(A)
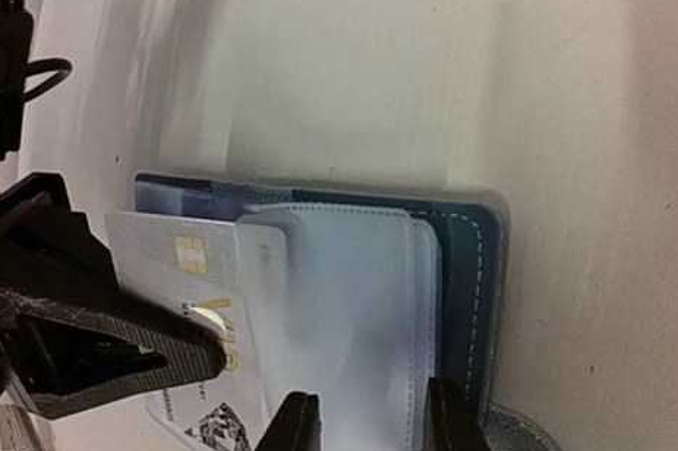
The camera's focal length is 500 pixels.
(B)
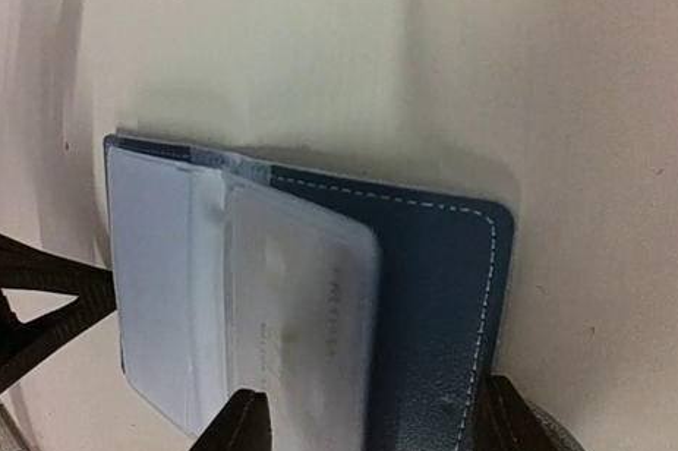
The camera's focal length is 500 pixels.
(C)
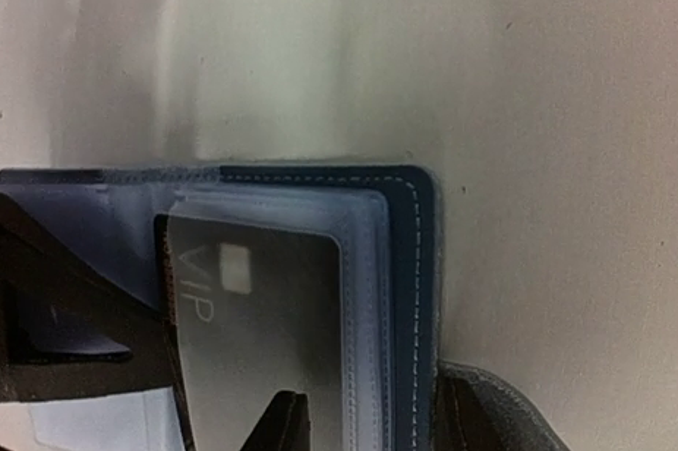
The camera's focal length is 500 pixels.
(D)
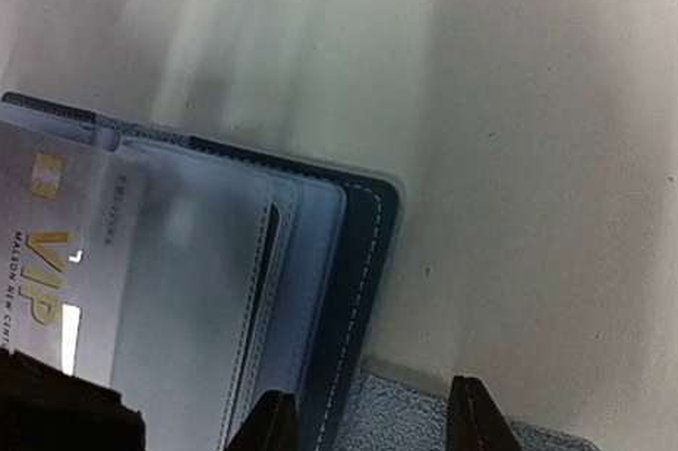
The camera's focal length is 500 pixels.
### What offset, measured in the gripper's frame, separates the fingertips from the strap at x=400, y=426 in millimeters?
right: 9 mm, down: 10 mm, forward: 3 mm

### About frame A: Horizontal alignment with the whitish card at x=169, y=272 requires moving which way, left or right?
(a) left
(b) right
(a)

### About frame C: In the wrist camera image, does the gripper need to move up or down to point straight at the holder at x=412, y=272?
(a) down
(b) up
(b)

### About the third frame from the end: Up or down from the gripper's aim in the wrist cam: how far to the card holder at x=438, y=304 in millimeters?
up: 16 mm

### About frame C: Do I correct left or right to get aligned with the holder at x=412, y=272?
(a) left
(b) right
(b)

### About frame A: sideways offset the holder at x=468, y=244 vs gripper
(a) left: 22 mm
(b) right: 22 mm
(b)

